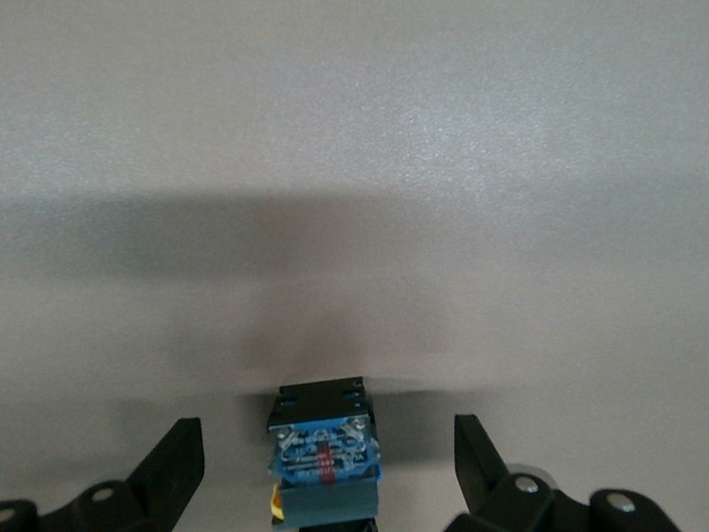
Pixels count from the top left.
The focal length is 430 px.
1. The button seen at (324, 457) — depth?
0.134 metres
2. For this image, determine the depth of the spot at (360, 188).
0.144 metres
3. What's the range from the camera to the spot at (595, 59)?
0.137 metres
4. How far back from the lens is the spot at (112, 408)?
0.158 metres
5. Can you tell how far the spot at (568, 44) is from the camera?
0.136 metres
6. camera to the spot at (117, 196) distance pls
0.144 metres
